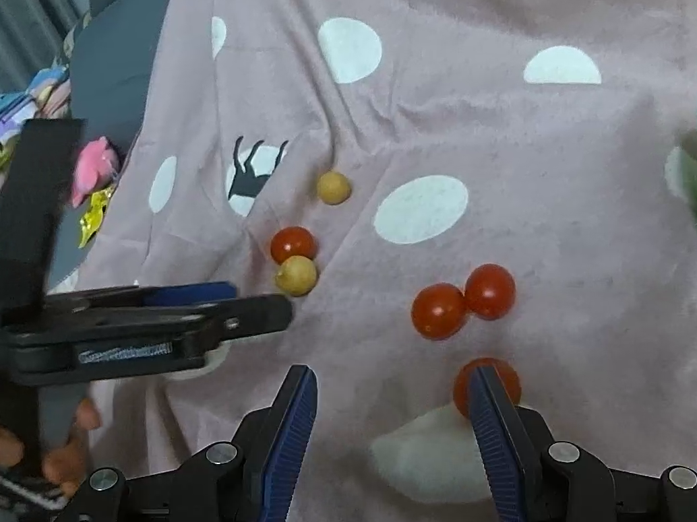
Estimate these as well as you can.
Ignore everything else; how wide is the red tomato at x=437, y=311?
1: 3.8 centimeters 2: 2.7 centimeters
2
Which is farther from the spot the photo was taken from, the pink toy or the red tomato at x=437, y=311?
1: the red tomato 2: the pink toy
2
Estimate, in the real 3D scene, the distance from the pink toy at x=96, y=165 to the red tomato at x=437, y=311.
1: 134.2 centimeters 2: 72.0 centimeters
2
